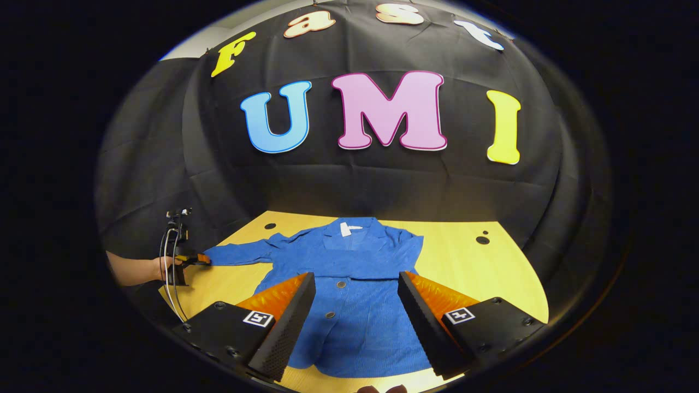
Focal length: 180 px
Query: Which is nearer to the camera, would you say: the blue ribbed fabric garment @ x=349, y=273 or the point at x=202, y=173?
1) the point at x=202, y=173
2) the blue ribbed fabric garment @ x=349, y=273
Result: 2
Query: Distance of the blue ribbed fabric garment @ x=349, y=273 relative to the point at x=349, y=70?
1) 107.8 cm
2) 69.8 cm
Result: 2
Query: How far is the point at x=221, y=252 from where the picture was taken?
1) 27.9 cm
2) 87.6 cm
3) 15.8 cm
4) 49.5 cm
Result: 4
Query: How far is the point at x=394, y=90 from me, looking through this camera?
1) 159.9 cm
2) 83.4 cm
3) 43.6 cm
4) 22.7 cm
Result: 3
Query: Between the point at x=326, y=286 and the point at x=459, y=299, which is further from where the shot was taken?
1) the point at x=459, y=299
2) the point at x=326, y=286
Result: 2
Query: I need the actual distance from the point at x=326, y=286 to the point at x=202, y=173, not the on-screen one.
1) 91.4 cm
2) 59.4 cm
Result: 1
Query: Find the depth of the point at x=242, y=279.
1) 22.5 cm
2) 38.8 cm
Result: 2
